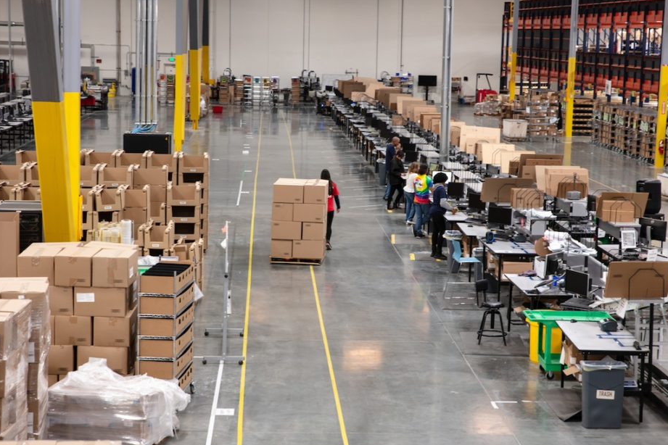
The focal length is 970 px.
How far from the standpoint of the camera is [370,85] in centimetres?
3913

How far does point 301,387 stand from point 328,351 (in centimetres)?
127

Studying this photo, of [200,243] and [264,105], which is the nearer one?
[200,243]

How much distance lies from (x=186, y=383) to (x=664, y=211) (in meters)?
14.6

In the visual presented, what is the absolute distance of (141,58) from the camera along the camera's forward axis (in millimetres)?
24687

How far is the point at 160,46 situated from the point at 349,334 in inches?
1540

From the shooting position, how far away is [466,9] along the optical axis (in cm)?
5179

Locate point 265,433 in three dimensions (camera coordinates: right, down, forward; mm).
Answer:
(-646, 1995, 9217)

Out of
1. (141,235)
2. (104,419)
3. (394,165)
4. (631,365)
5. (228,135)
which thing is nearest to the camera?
(104,419)

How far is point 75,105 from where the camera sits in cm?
1324

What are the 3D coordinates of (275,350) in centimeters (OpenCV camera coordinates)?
(-70, 153, 1167)

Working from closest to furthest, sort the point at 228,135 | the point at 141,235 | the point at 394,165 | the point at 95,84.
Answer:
the point at 141,235 → the point at 394,165 → the point at 228,135 → the point at 95,84

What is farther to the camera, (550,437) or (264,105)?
(264,105)

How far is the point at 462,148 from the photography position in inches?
919

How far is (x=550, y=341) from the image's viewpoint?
1080cm

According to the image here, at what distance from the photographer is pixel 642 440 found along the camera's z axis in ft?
30.5

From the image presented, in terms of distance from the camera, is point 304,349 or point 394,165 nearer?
point 304,349

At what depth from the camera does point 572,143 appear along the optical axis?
34738 mm

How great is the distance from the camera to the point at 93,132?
3289 cm

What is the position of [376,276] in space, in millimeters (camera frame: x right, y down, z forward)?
(666, 856, 15412)

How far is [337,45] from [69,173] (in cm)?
4038

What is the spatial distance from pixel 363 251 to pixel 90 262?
327 inches

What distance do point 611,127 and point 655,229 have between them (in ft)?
59.9
